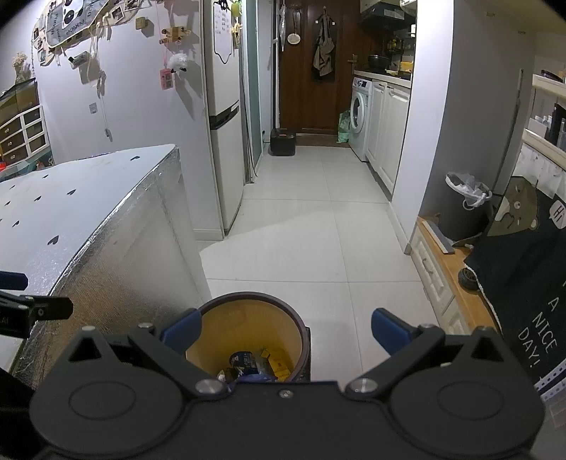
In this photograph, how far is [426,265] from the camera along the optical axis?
119.0 centimetres

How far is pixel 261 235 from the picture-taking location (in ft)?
5.083

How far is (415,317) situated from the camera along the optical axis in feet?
3.568

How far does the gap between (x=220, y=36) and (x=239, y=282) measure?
1219mm

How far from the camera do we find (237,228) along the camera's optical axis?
1.607 m

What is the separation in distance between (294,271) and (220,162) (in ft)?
2.201

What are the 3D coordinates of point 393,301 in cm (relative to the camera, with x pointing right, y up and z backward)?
(49.4, -26.9, -116.6)

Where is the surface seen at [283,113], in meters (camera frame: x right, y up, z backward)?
(-0.070, 1.590, -2.910)

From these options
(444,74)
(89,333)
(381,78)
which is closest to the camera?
(89,333)

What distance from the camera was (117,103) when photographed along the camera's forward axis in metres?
0.973

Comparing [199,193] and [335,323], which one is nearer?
[335,323]

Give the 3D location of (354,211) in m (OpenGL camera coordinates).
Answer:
(0.450, 0.236, -1.777)

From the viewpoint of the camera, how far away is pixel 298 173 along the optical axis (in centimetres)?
224.0

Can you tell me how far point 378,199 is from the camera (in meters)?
1.907

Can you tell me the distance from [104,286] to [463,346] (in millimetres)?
449

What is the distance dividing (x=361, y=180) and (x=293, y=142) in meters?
0.816

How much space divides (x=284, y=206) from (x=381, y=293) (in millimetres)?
911

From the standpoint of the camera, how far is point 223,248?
1.454 meters

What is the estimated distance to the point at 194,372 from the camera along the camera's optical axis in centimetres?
6.0

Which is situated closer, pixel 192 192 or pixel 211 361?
pixel 211 361

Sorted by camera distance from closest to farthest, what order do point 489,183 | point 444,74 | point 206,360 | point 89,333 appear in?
point 89,333, point 206,360, point 444,74, point 489,183

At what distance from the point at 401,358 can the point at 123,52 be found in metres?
1.457

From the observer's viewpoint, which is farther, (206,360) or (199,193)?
(199,193)
